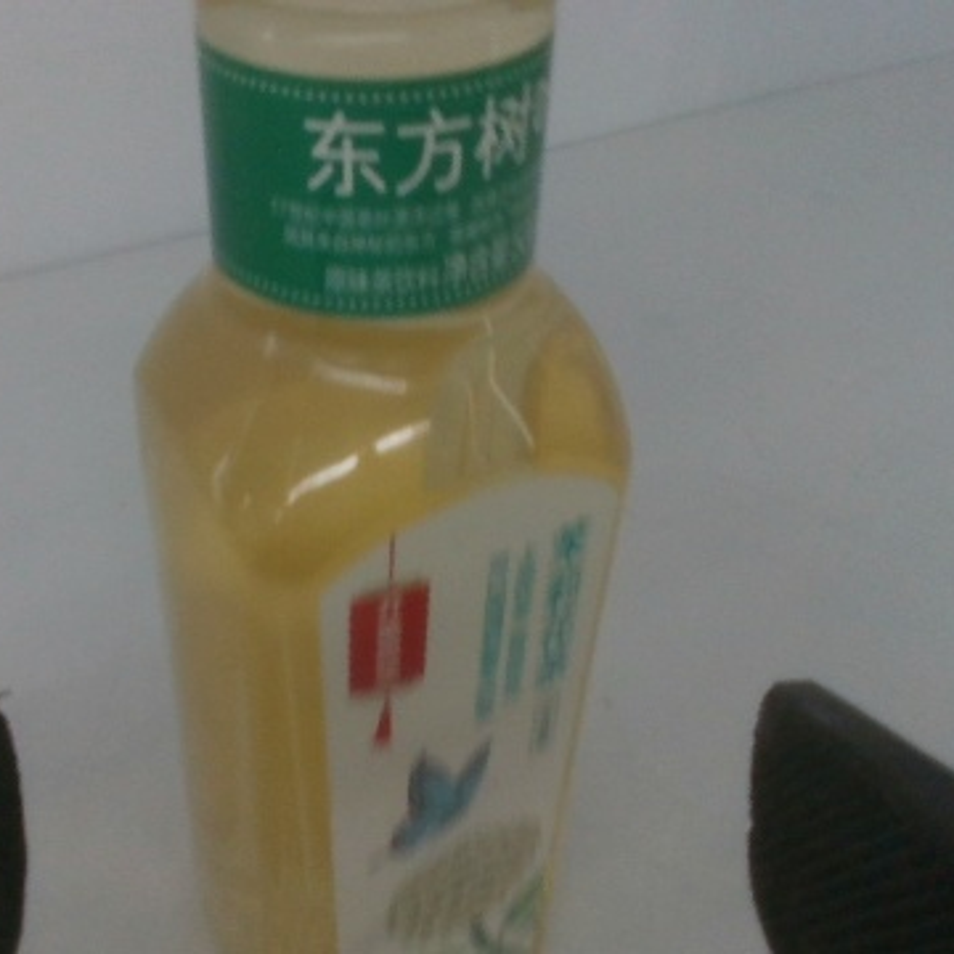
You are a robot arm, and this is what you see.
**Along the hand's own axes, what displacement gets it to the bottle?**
right: 0.1in, up: 0.3in, forward: 3.1in

